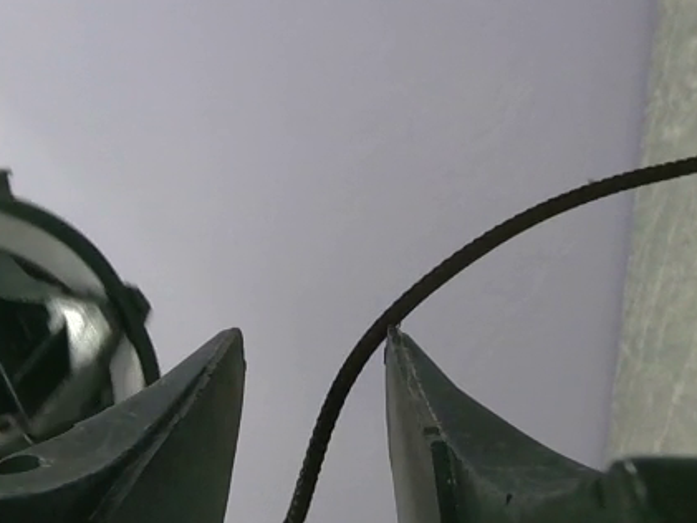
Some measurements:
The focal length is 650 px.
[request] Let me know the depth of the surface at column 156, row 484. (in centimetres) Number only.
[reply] 8.1
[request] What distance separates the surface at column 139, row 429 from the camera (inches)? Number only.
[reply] 3.4
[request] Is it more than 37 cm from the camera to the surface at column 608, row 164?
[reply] yes
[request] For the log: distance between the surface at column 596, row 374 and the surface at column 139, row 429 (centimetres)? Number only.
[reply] 73.5
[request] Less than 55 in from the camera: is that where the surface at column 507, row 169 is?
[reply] yes
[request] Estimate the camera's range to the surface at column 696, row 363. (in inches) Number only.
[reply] 20.1
